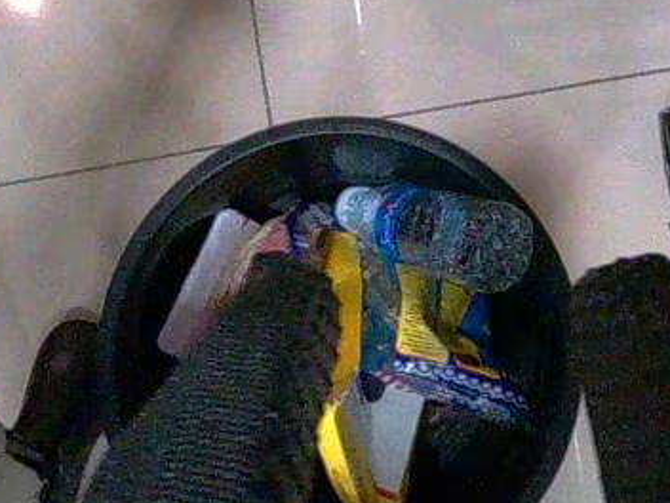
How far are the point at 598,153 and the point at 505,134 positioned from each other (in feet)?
0.27

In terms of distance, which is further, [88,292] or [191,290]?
[88,292]

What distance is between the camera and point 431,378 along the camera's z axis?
0.43m

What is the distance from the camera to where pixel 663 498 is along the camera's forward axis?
69mm

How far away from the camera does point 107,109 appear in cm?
69.7

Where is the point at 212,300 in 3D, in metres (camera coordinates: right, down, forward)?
(-0.075, 0.030, 0.485)

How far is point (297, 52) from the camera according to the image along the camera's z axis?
27.11 inches

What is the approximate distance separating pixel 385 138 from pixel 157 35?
35.9cm

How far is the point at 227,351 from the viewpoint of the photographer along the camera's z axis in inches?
3.11

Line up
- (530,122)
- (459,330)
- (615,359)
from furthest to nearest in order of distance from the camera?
(530,122)
(459,330)
(615,359)

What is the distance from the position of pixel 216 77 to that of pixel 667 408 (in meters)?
0.66

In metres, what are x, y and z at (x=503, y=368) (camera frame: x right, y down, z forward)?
(0.109, 0.076, 0.495)

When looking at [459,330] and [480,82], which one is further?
[480,82]

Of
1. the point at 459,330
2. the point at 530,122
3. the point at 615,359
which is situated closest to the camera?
the point at 615,359

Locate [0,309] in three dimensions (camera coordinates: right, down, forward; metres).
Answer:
(-0.283, 0.049, 0.681)

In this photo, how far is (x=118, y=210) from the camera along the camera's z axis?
683mm

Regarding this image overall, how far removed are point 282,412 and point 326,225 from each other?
1.407 ft

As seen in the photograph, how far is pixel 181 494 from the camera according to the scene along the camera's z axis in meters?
0.07

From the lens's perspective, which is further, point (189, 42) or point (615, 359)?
point (189, 42)

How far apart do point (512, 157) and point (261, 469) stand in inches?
24.50

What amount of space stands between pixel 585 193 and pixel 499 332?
0.21 meters

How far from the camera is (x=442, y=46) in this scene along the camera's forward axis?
2.224 feet

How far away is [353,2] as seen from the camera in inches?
27.15
